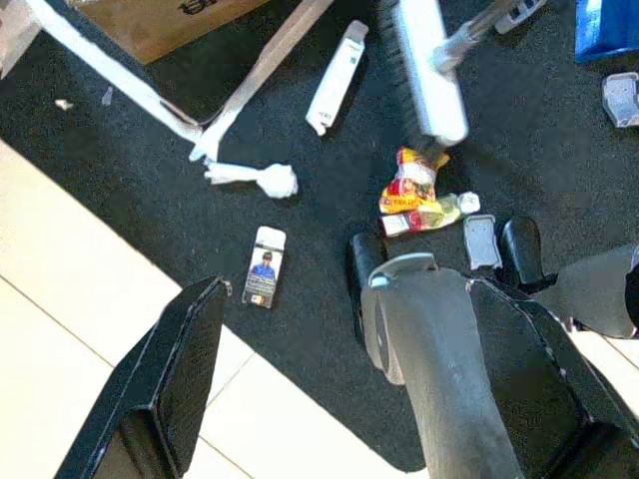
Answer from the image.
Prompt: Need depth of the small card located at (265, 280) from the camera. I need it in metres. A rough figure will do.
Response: That's 0.64 metres.

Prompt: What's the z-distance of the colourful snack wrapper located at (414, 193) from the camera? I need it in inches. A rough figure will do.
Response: The camera is 24 inches from the colourful snack wrapper located at (414, 193).

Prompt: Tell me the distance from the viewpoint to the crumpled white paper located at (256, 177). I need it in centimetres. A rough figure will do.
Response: Its depth is about 62 centimetres.

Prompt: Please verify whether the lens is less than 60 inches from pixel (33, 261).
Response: Yes

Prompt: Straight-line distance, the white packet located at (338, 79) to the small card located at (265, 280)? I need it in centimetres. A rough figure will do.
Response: It's about 33 centimetres.

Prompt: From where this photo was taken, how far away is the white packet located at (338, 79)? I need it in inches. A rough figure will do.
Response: Close to 24 inches.

